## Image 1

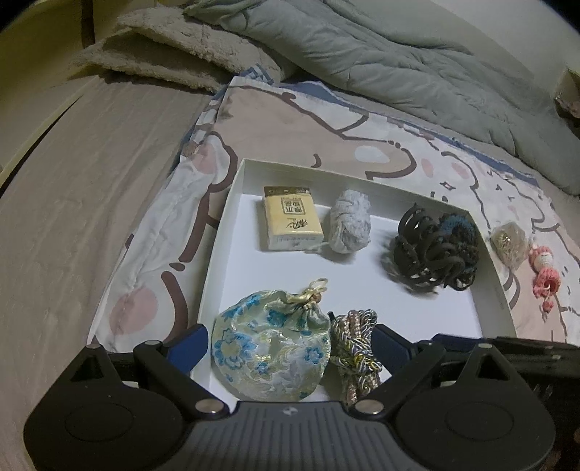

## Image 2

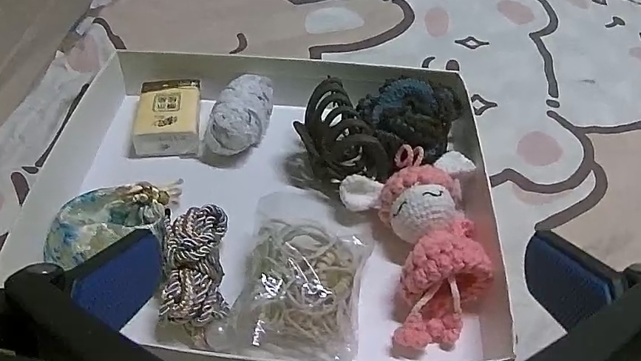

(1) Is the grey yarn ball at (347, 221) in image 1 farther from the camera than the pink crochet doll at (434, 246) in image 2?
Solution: no
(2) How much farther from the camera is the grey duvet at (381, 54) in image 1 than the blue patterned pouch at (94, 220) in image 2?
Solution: 18.4 cm
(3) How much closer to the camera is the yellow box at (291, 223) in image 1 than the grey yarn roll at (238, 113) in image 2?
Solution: 16.2 cm
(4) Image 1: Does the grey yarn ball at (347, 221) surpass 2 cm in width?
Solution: yes
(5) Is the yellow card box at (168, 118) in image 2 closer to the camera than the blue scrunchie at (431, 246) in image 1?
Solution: no
